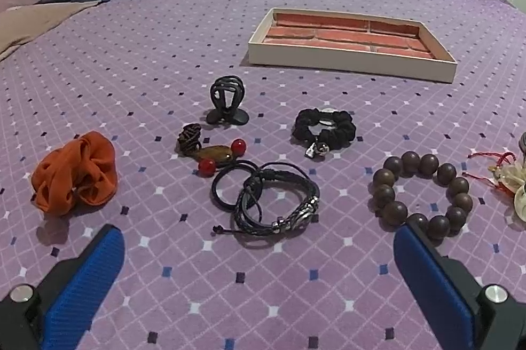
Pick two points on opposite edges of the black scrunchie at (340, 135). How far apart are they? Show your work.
Physical span ≈ 6.4 cm
Edges: (293, 127), (356, 131)
Apparent span = √((356 − 293)² + (131 − 127)²) = 63 px
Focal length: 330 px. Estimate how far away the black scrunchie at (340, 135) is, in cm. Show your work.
Depth = focal length × physical span / apparent span = 330 × 6.4 / 63 = 33.5 cm
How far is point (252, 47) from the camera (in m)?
0.50
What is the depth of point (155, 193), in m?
0.28
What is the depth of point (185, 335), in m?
0.18
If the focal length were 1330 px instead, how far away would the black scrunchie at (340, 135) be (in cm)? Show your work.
Depth = focal length × physical span / apparent span = 1330 × 6.4 / 63 = 135.1 cm
